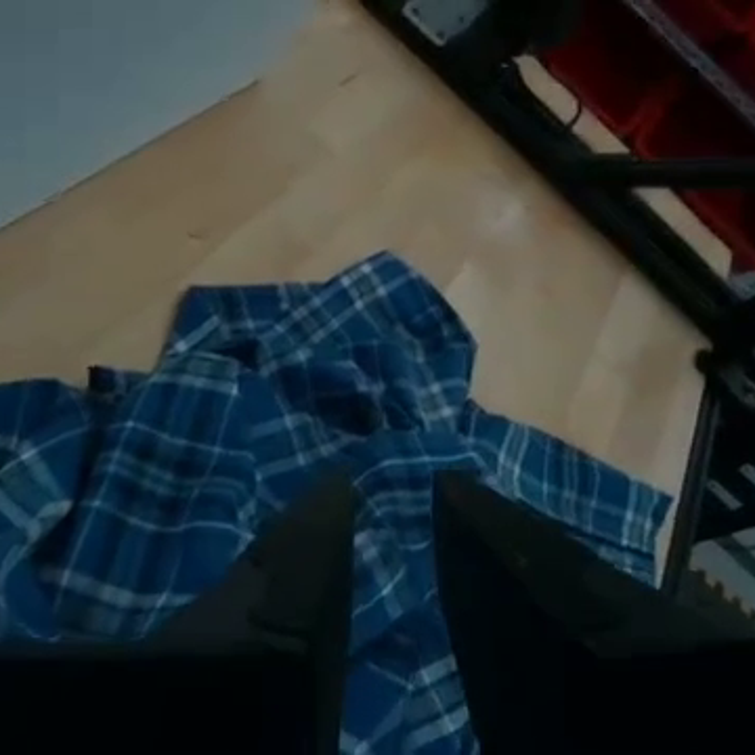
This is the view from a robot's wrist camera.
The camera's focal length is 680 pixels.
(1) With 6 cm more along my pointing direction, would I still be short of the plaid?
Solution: yes
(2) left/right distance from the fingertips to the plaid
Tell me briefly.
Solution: Approximately 10.8 cm left.
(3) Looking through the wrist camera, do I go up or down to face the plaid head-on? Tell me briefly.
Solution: Down, in its own frame.
